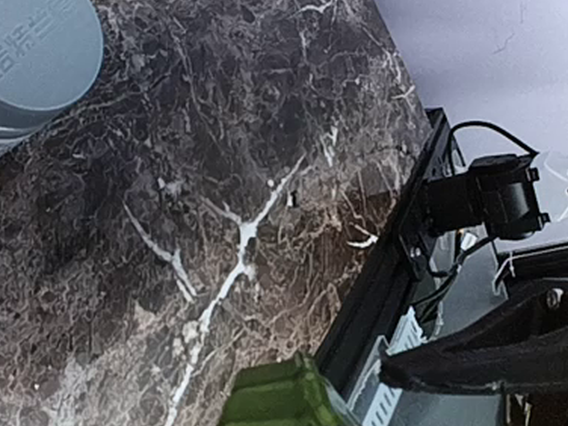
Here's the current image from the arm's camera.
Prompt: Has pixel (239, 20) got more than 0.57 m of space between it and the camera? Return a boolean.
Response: False

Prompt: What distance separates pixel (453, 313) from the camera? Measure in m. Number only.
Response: 0.623

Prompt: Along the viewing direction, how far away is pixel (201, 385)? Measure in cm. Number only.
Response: 29.2

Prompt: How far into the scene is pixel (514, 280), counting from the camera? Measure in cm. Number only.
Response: 82.7

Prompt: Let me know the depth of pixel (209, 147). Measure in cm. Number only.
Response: 33.5

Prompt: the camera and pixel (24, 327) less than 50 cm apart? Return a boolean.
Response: True

